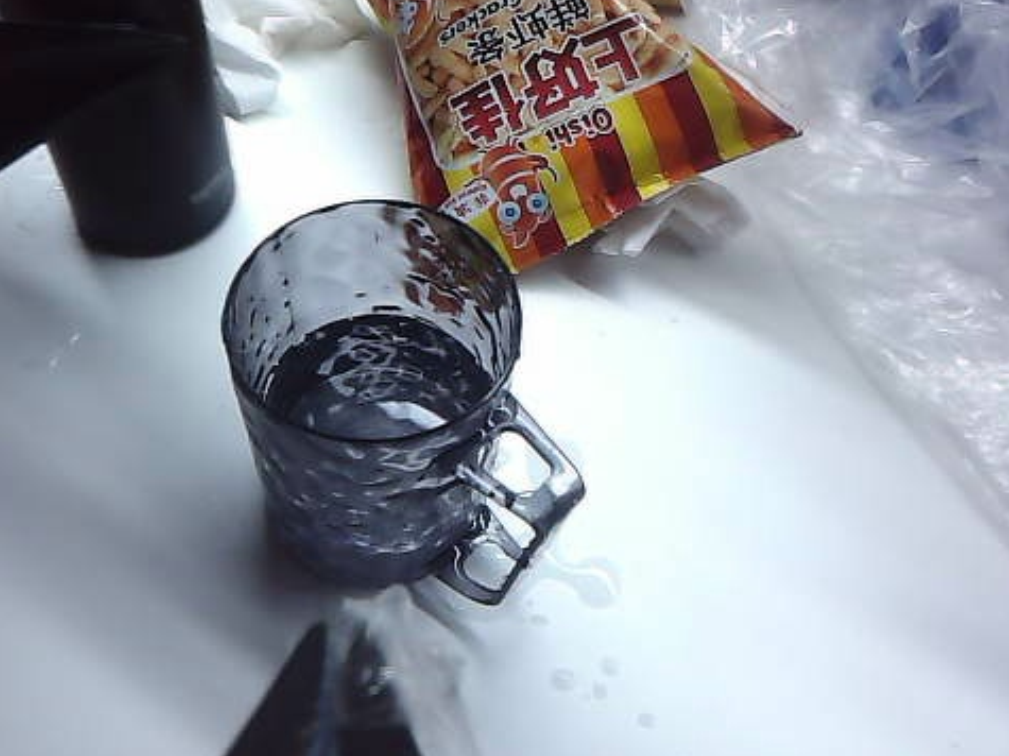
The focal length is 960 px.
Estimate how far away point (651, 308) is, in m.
0.367
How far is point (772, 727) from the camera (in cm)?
27.7
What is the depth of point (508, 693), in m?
0.280
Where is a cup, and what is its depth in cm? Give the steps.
Pixel: (370, 317)
Endpoints: (327, 209), (455, 589)
Apparent span = sqrt((455 - 327)^2 + (589 - 209)^2) = 401 px
Physical span: about 12.3 cm
Depth = focal length * physical span / apparent span = 960 * 12.3 / 401 = 29.4 cm
